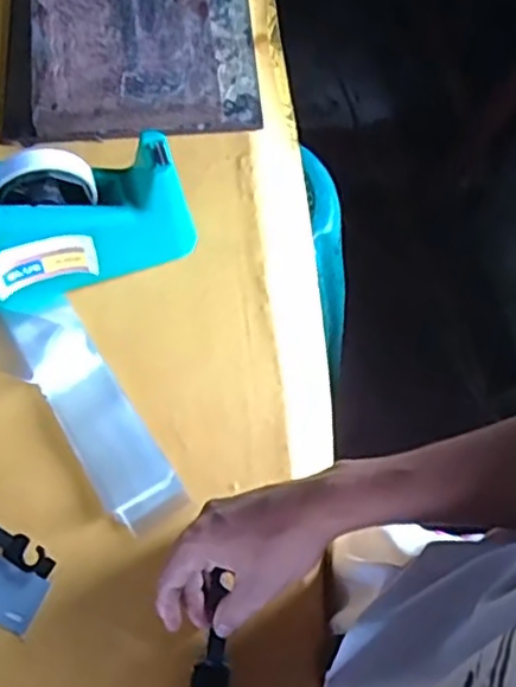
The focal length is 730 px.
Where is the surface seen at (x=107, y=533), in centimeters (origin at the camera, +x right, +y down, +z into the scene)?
(-11.3, 14.3, 54.8)

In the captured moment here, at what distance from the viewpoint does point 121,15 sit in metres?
0.728

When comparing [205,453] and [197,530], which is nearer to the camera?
[197,530]

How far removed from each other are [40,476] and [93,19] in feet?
1.494

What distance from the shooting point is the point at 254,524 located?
460 mm

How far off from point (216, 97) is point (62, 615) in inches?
18.48

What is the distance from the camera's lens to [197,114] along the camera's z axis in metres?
0.693

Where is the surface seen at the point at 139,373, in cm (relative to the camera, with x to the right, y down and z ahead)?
(-9.9, 2.5, 60.7)

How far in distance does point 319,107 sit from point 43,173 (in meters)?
1.271

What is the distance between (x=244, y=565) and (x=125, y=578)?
4.77 inches

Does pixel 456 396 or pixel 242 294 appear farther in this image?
pixel 456 396

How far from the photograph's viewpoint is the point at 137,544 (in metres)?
0.548

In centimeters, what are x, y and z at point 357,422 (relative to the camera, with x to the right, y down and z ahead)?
(19.2, 15.2, 141.4)

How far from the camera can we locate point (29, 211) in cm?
55.5

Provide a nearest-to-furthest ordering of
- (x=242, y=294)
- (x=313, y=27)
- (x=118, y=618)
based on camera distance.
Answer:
(x=118, y=618) < (x=242, y=294) < (x=313, y=27)

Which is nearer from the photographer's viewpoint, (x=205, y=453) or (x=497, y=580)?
(x=497, y=580)

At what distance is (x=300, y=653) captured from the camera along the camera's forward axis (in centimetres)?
51.5

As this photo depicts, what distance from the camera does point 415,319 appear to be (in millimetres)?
1474

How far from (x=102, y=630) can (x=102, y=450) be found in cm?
13.1

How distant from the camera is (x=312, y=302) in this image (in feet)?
2.321

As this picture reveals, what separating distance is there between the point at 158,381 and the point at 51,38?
0.367m

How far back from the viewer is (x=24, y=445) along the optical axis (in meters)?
0.570

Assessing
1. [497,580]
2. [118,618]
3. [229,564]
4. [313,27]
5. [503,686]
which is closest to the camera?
[503,686]
